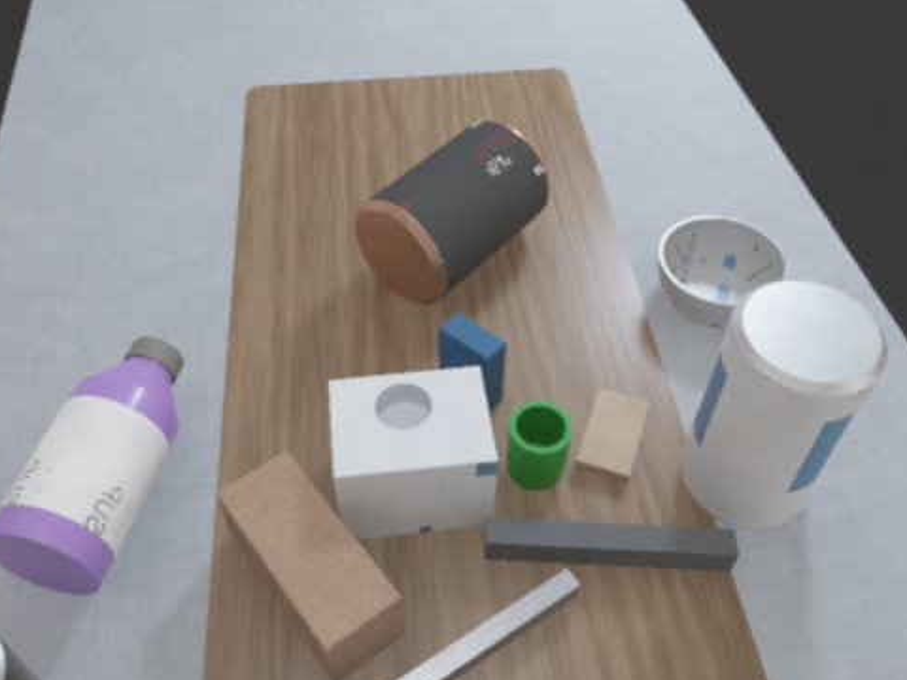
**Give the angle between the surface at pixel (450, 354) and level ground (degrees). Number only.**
90

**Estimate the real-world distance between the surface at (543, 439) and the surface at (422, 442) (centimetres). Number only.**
9

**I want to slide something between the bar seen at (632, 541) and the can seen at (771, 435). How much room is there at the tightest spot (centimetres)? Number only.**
1

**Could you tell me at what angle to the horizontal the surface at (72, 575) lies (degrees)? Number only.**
90

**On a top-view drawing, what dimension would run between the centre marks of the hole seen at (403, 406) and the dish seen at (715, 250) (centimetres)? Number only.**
23

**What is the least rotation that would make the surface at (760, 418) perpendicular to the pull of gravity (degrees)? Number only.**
90

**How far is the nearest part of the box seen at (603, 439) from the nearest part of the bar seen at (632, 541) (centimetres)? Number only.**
3

